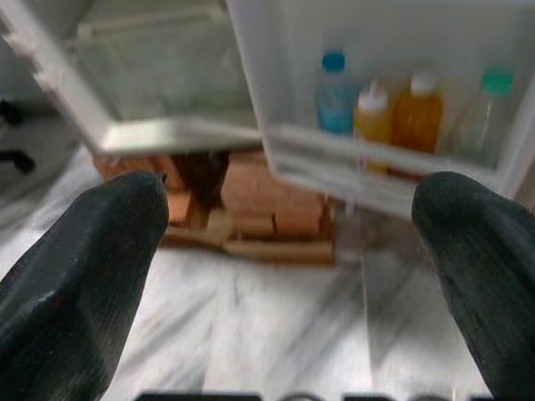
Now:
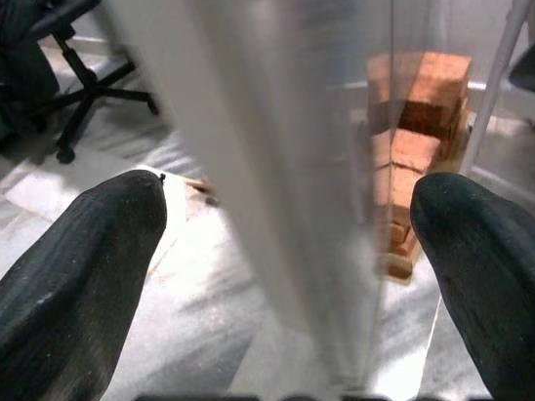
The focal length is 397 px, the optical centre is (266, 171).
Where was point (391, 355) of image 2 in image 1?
[339, 338]
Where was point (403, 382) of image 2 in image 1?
[356, 359]
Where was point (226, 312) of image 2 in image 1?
[169, 357]
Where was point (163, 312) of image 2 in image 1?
hidden
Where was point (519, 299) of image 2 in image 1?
on the gripper
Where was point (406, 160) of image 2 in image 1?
hidden
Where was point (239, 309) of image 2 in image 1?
[182, 349]
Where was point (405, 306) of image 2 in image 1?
[337, 290]
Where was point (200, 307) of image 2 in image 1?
[139, 363]
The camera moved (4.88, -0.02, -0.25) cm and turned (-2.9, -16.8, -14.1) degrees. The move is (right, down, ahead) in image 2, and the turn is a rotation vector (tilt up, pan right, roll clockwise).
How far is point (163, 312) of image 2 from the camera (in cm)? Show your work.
Same point in image 1: hidden, so can't triangulate
Estimated depth ≈ 90.4 cm
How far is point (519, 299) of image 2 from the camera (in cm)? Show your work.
Same point in image 1: it moves with the camera, so can't triangulate
Estimated depth ≈ 6.2 cm
